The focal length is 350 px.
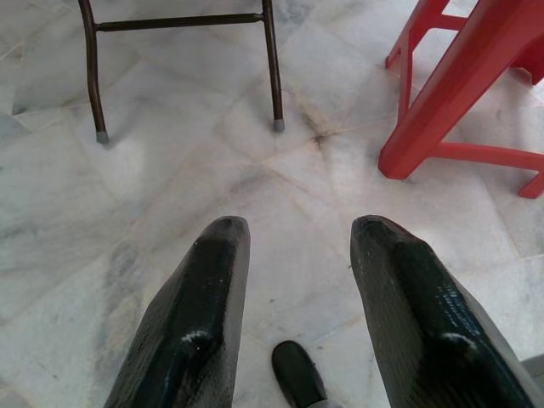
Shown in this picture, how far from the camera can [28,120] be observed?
85.2cm

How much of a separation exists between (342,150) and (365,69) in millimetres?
244

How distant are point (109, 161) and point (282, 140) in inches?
16.34

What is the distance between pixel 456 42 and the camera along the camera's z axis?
0.506m

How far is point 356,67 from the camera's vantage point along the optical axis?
34.43 inches

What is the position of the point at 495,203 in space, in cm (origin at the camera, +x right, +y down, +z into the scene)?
(48.3, 0.9, 74.8)

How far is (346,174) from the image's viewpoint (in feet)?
2.539

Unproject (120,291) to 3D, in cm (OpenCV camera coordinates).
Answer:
(-31.8, 18.8, 69.4)

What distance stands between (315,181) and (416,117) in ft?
0.808

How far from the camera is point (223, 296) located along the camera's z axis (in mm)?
61

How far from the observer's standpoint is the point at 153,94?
0.861 metres

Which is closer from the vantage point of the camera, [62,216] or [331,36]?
[62,216]

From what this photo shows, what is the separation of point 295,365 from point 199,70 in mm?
722

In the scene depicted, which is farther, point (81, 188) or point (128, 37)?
point (128, 37)

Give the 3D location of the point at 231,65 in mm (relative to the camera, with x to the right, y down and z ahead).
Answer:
(-114, -346, 883)

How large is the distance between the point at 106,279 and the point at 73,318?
0.095 meters

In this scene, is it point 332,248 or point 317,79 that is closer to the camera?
point 332,248

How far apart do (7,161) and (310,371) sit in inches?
33.30

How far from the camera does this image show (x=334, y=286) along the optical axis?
680 millimetres

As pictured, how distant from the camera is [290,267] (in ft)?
2.287

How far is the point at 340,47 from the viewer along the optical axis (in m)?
0.896
